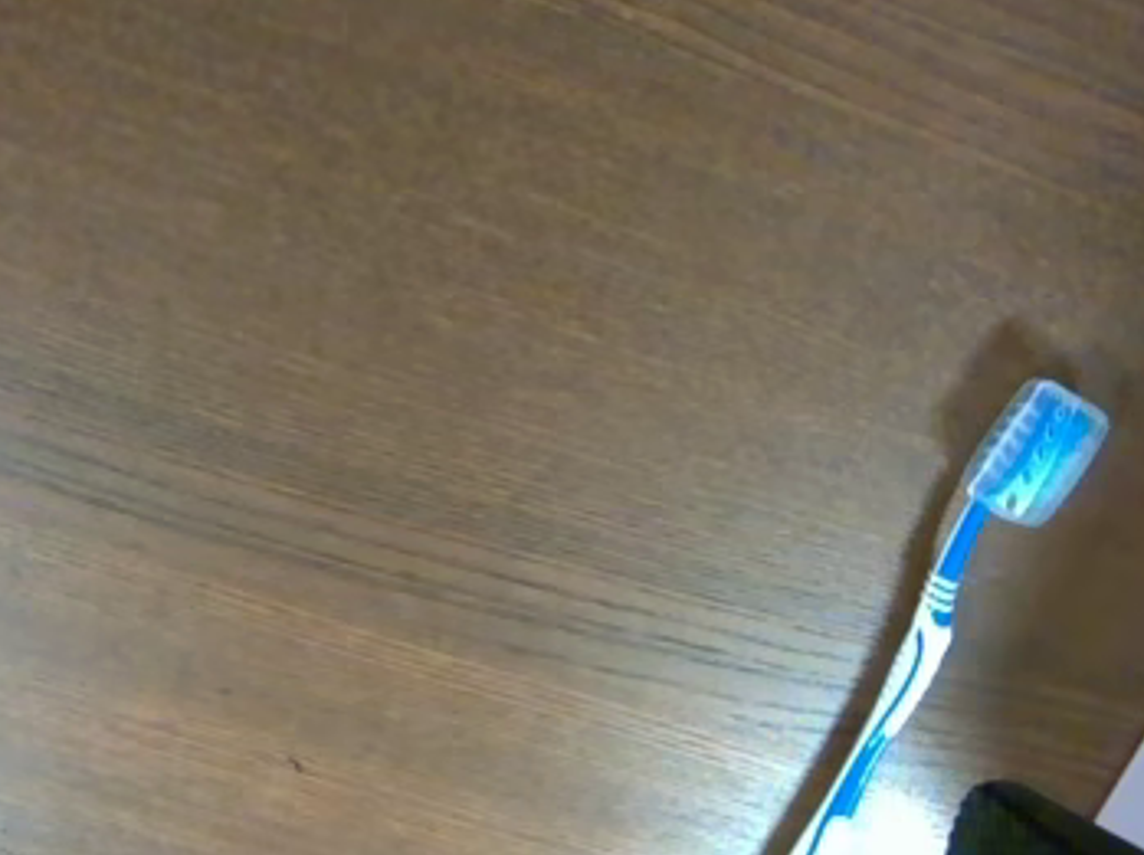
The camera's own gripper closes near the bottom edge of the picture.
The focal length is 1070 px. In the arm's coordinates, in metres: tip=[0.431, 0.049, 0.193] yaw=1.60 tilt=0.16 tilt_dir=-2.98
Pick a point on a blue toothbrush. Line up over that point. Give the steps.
Blue toothbrush: at (1047, 437)
Spot straight below the gripper: (469, 375)
Error right in the picture ≈ 0.151 m
Error up in the picture ≈ -0.011 m
Picture right, in the arm's axes = (cos(yaw), sin(yaw)) = (cos(1.60), sin(1.60)) = (-0.029, 1.000)
Picture up, in the arm's axes = (-sin(yaw), cos(yaw)) = (-1.000, -0.029)
Move = error right × picture right + error up × picture up = 0.151 × (-0.029, 1.000) + (-0.011) × (-1.000, -0.029) = (0.007, 0.151) m
Target = tip + move = (0.431, 0.049) + (0.007, 0.151) = (0.438, 0.200) m
Length of the move = √(0.007² + 0.151²) = 0.151 m
Lined up to begin with (within 0.02 m)? 0.151 ≥ 0.02, so no
